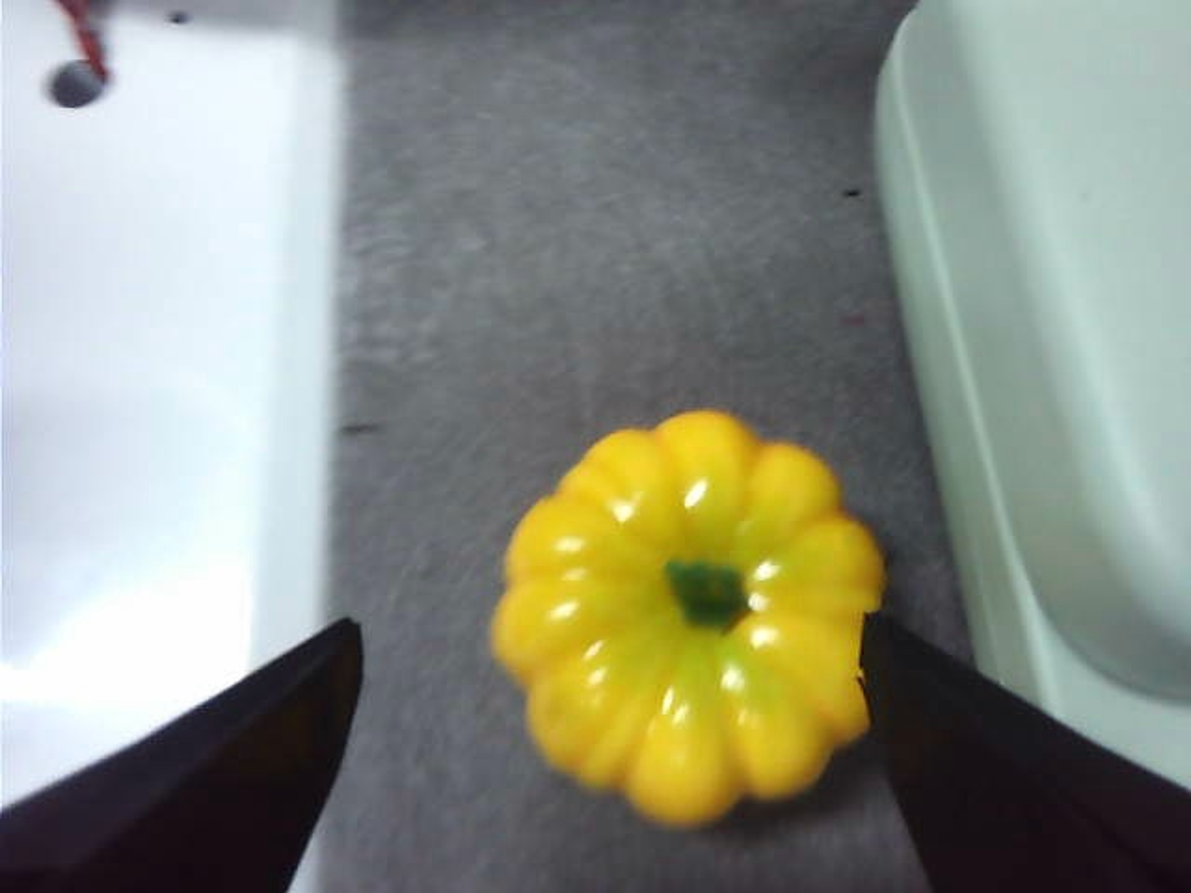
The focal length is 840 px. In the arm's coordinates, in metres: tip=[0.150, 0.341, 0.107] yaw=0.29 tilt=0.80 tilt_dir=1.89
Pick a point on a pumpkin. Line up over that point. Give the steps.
Pumpkin: at (689, 603)
Where the gripper would land: (618, 679)
Gap right in the picture ≈ 0.013 m
Gap up in the picture ≈ 0.014 m
Picture right, in the arm's axes = (cos(yaw), sin(yaw)) = (cos(0.29), sin(0.29)) = (0.958, 0.286)
Picture up, in the arm's axes = (-sin(yaw), cos(yaw)) = (-0.286, 0.958)
Move = gap right · picture right + gap up · picture up = 0.013 · (0.958, 0.286) + 0.014 · (-0.286, 0.958) = (0.008, 0.017) m
New position = tip + move = (0.150, 0.341) + (0.008, 0.017) = (0.158, 0.358) m
Distance to move = √(0.008² + 0.017²) = 0.019 m
Already lined up (within 0.02 m)? 0.019 < 0.02, so yes
